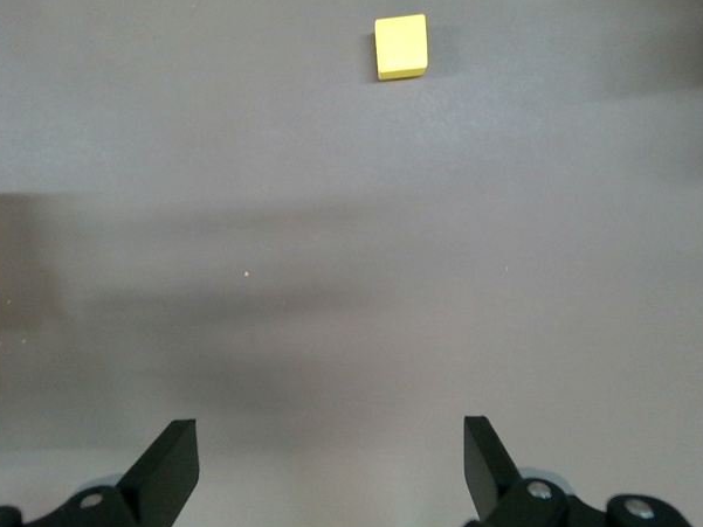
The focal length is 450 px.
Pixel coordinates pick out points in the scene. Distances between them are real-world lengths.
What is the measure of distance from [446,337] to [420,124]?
25.4 centimetres

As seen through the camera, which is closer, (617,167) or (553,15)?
(553,15)

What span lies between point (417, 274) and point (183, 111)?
1.071 ft

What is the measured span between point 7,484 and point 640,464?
873 mm

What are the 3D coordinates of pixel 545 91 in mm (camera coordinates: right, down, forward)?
(209, -185, 479)

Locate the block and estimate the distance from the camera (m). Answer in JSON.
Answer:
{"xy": [401, 46], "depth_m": 0.439}

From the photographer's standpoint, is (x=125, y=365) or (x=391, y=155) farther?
(x=125, y=365)

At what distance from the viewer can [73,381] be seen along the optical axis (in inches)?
23.91

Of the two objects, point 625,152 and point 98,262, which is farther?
point 98,262

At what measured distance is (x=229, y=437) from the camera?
2.004ft

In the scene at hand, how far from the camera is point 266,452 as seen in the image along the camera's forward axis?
2.010 feet

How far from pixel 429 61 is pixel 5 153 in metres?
0.504

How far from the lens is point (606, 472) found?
0.583 m

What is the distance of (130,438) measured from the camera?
2.043 feet

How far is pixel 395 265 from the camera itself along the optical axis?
1.762 ft

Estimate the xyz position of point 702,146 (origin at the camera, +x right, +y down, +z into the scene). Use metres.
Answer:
(0.382, -0.128, 0.480)

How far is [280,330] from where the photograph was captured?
56.8 centimetres

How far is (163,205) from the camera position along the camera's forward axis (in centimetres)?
54.0
